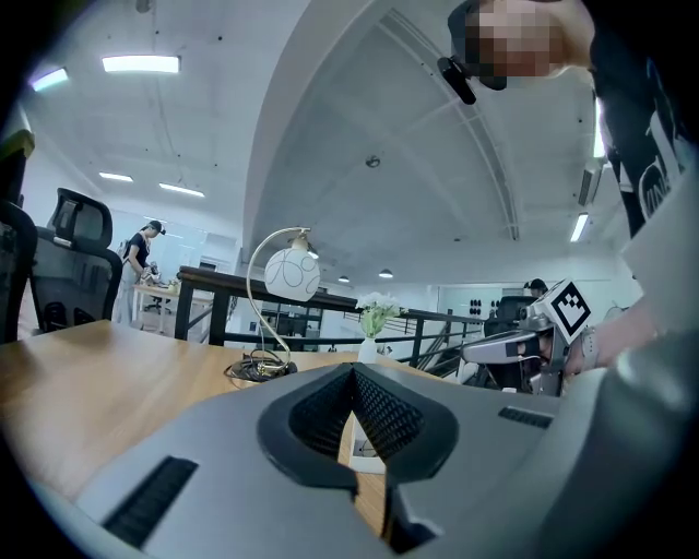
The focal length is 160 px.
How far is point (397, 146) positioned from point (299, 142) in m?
1.591

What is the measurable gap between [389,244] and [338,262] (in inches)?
102.84

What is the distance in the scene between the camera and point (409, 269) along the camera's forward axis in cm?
629.9

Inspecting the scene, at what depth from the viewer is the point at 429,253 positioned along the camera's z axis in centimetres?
509.0

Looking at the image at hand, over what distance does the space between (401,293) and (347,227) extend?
12.083 feet

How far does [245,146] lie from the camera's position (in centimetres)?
245.7

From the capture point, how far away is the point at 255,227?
3112 millimetres

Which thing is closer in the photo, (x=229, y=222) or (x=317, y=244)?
(x=229, y=222)

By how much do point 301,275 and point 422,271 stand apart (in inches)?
257.11

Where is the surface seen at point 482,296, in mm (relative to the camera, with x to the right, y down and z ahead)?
(4893, 609, 5059)

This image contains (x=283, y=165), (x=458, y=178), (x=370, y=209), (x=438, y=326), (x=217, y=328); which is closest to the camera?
(x=217, y=328)

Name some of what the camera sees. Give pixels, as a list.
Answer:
- case (366, 448)

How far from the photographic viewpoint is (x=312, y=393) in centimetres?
6.7

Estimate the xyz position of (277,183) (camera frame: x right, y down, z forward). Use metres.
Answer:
(-1.552, -2.119, 3.176)

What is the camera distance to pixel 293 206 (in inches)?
154.67

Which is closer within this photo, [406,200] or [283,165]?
[283,165]

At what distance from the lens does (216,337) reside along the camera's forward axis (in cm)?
53.0

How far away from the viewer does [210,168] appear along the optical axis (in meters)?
2.860
